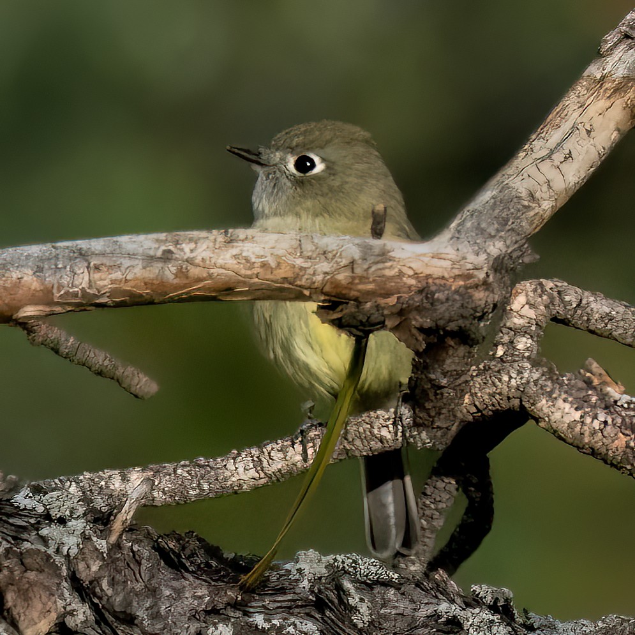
The estimated width of the small bird at 313,347 is 49mm.
The estimated depth of the small bird at 313,347 from the camera is 320mm.
